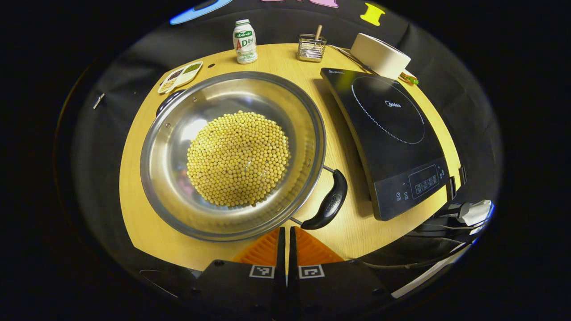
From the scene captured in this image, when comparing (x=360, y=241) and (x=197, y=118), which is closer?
(x=360, y=241)

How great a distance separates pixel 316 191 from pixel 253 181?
102 millimetres

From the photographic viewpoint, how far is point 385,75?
308 mm

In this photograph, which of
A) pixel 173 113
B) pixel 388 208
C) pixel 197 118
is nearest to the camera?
pixel 388 208

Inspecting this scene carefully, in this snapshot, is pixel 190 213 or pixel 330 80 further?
pixel 330 80

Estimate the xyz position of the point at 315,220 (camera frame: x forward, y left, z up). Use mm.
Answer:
(141, -33, -74)

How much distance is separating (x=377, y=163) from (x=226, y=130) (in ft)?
0.832

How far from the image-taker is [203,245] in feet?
0.585

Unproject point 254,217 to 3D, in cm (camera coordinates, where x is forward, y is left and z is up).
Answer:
(18.1, 4.3, -8.9)

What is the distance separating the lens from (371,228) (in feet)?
0.649

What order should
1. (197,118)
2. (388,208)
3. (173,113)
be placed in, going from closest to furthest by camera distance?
(388,208), (173,113), (197,118)

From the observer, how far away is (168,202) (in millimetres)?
153

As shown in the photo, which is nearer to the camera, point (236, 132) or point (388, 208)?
point (388, 208)

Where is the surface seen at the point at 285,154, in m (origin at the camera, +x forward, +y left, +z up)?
(0.224, 0.001, 0.012)

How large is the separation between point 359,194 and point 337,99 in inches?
7.79

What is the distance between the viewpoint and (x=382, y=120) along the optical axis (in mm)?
204

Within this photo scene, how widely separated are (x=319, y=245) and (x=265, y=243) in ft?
0.145

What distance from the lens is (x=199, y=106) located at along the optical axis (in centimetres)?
21.7

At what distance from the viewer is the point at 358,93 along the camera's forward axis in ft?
0.736

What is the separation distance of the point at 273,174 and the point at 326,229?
0.441 feet

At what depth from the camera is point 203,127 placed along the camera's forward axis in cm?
23.2

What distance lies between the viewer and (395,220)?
7.80 inches

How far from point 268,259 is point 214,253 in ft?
0.598
